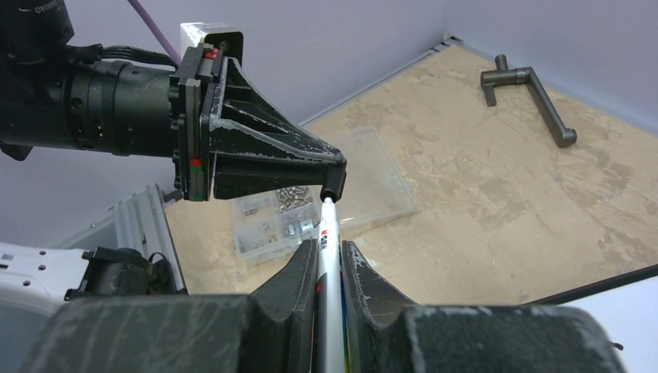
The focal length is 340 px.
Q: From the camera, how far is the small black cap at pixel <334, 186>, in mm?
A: 203
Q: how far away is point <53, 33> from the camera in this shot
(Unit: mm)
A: 171
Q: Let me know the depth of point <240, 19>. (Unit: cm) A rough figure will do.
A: 57
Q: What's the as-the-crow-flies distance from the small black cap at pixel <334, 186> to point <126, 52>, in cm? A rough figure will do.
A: 16
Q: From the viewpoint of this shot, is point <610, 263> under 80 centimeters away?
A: yes
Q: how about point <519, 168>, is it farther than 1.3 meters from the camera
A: no
